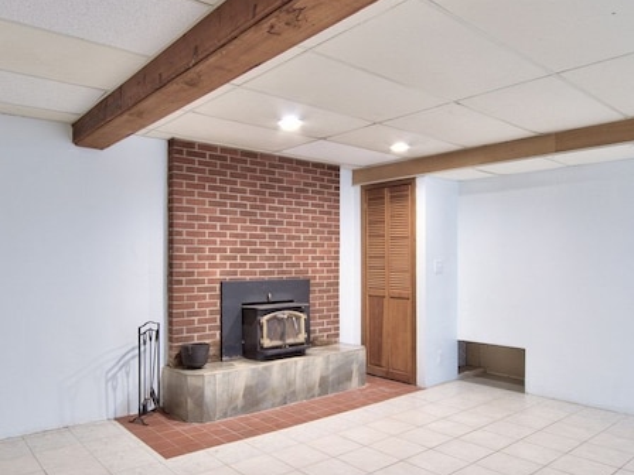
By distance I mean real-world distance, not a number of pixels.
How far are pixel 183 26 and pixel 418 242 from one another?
3771 millimetres

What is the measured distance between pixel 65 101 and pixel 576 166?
4.64m

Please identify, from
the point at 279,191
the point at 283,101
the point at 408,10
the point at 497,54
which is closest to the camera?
the point at 408,10

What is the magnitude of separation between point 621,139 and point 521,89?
126 centimetres

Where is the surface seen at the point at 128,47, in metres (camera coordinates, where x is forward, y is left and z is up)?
(2.52, 1.00, 1.00)

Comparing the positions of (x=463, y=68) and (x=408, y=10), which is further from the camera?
(x=463, y=68)

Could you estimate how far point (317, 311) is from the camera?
18.2 ft

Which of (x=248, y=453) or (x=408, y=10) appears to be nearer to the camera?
(x=408, y=10)

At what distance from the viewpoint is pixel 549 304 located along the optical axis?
510 cm

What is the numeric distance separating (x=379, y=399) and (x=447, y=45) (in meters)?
3.48

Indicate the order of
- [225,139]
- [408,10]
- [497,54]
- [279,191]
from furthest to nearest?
[279,191] → [225,139] → [497,54] → [408,10]

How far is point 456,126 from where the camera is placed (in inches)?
158

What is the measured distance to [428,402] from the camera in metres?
4.79

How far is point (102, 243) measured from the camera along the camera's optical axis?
4.05 m

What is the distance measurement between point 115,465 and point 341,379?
2.56 metres

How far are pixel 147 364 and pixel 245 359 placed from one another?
924mm

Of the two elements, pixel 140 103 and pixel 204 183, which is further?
pixel 204 183

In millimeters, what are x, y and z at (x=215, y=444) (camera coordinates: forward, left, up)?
(3504, 773, -1583)

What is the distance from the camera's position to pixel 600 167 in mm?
4826

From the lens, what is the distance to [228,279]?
469cm

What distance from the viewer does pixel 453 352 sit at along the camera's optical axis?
5766 millimetres

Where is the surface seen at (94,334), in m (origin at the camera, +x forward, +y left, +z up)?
(3.96, 1.93, -0.84)

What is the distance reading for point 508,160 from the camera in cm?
456
